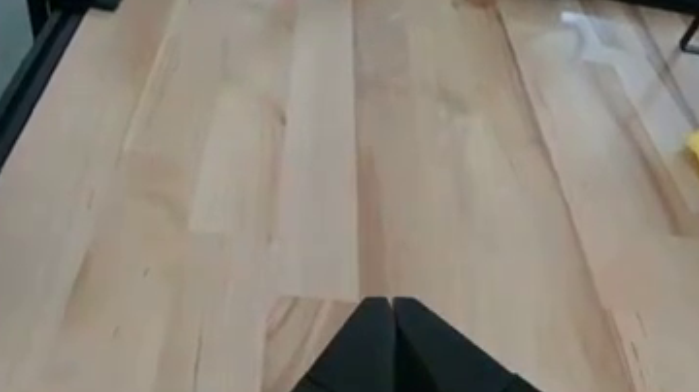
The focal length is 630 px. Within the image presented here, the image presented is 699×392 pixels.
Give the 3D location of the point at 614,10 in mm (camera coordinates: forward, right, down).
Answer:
(632, 262, -184)

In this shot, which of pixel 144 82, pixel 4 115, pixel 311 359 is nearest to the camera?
pixel 311 359

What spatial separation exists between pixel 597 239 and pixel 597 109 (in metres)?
0.148

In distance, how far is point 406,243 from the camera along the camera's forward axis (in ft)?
1.163

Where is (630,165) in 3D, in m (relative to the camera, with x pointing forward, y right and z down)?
(0.451, 0.199, -0.021)

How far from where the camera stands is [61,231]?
31.1 centimetres

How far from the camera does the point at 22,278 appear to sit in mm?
288

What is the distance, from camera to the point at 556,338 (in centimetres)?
32.9

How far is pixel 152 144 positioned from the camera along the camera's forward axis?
0.368 meters

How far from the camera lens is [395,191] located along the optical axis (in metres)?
0.382

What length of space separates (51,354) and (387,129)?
0.247 m

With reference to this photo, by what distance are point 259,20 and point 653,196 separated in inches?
12.28

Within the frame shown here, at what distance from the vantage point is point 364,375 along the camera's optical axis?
0.075 meters

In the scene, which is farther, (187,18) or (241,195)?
(187,18)

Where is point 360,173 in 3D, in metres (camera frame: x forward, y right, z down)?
(0.387, 0.006, -0.013)

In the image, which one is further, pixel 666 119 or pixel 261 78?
pixel 666 119

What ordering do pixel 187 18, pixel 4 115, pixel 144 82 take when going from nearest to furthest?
1. pixel 4 115
2. pixel 144 82
3. pixel 187 18

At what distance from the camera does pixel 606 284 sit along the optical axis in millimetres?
363

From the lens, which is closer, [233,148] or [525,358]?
[525,358]

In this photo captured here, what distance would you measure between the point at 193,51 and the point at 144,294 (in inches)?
8.10

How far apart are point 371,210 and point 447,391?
0.967ft

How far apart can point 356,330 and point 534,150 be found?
0.376 meters

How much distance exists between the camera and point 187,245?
0.322 meters
